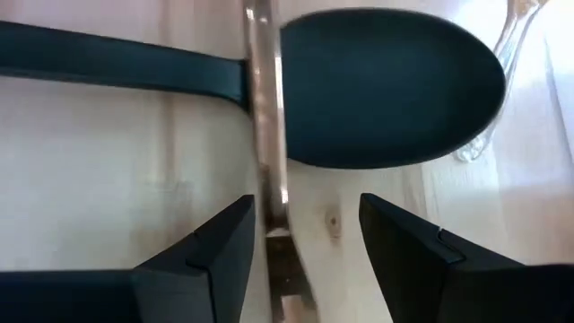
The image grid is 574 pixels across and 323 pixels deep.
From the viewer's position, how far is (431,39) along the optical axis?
118mm

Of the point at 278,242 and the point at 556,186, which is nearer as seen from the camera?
the point at 278,242

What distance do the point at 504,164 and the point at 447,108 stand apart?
69 mm

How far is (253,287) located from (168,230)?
42 mm

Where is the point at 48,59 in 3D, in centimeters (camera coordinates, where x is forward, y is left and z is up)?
(10.1, 8.3, 3.5)

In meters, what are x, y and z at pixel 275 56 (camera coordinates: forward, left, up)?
(0.121, 0.004, 0.043)

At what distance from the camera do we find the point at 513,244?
0.15 meters

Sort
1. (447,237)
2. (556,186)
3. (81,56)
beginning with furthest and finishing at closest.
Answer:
(556,186)
(81,56)
(447,237)

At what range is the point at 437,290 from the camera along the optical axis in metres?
0.06

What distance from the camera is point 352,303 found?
0.13m

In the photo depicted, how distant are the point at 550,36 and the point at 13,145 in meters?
0.28

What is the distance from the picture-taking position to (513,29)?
0.17 m

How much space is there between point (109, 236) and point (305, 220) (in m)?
0.08

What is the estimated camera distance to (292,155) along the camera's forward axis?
0.12 meters

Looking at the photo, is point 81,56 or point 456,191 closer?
point 81,56

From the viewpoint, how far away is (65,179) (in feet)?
0.37

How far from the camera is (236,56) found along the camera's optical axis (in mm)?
135

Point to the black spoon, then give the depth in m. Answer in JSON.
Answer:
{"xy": [377, 85], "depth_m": 0.119}
